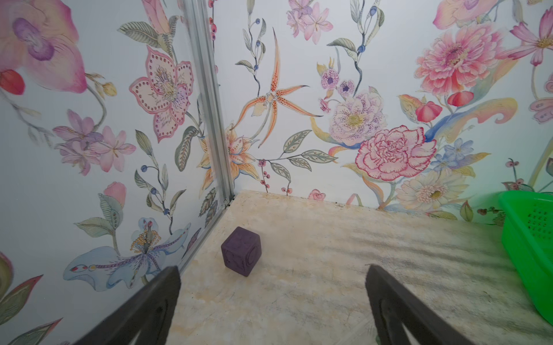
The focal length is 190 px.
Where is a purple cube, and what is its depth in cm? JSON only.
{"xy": [240, 247], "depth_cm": 36.5}
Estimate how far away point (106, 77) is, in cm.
27.7
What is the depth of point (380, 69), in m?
0.387
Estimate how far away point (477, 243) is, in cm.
41.4
